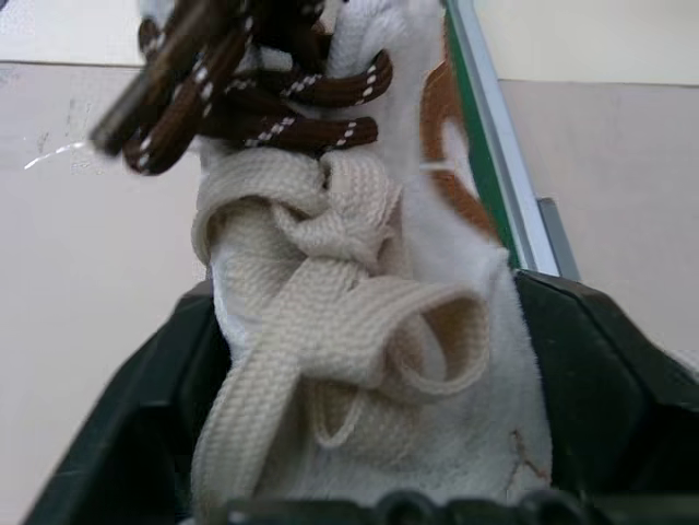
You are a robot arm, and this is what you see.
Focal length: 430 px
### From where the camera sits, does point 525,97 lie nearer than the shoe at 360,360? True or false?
false

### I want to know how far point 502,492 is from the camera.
roughly 71 mm

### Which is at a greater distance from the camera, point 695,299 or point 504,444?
point 695,299

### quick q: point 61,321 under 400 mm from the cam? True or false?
true

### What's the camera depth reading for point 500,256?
roughly 91 mm

